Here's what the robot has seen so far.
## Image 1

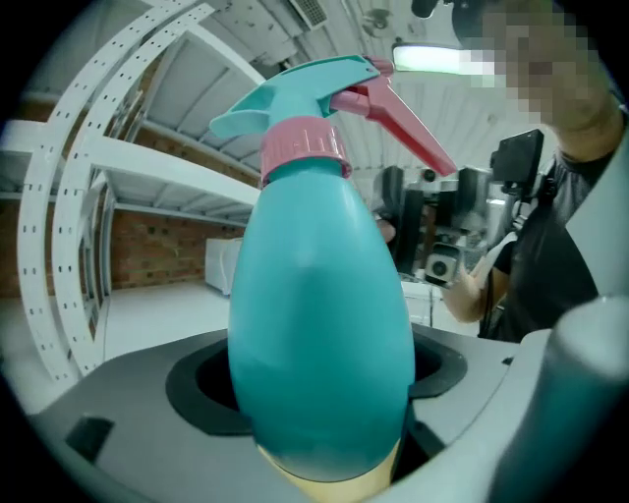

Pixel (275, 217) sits 6 centimeters from the camera.
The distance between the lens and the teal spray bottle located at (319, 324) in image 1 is 5 centimeters.
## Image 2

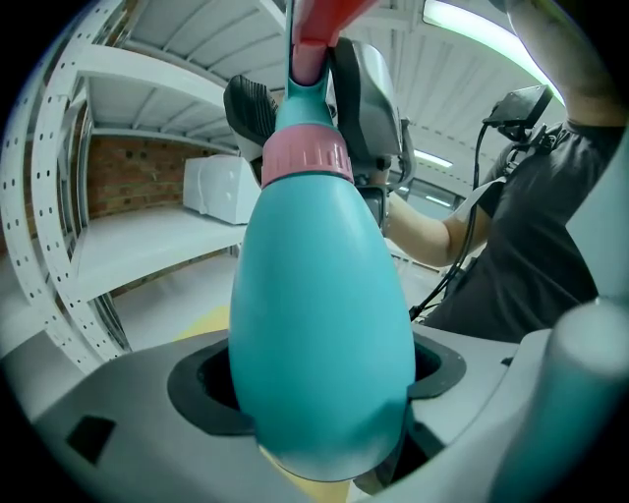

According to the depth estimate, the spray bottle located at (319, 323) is 5 centimeters from the camera.
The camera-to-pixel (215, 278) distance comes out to 84 centimeters.
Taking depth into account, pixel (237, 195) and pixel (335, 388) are 59 centimeters apart.
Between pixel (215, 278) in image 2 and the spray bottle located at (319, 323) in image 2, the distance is 105 centimeters.
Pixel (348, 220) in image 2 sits 6 centimeters from the camera.
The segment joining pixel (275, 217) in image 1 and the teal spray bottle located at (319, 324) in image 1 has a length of 5 centimeters.
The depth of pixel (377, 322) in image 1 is 5 centimeters.
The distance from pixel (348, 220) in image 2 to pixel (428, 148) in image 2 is 332 centimeters.
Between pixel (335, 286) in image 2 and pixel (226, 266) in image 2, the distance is 118 centimeters.
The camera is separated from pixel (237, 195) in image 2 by 48 centimeters.
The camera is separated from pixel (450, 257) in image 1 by 13 centimeters.
